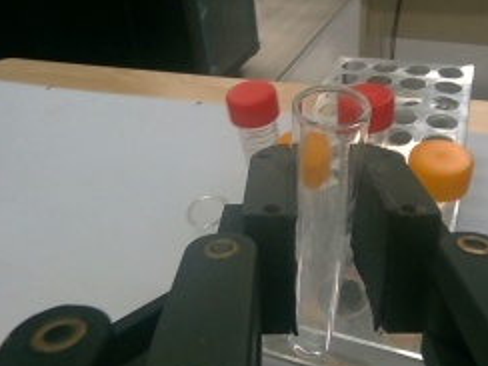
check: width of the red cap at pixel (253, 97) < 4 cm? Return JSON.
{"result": true}
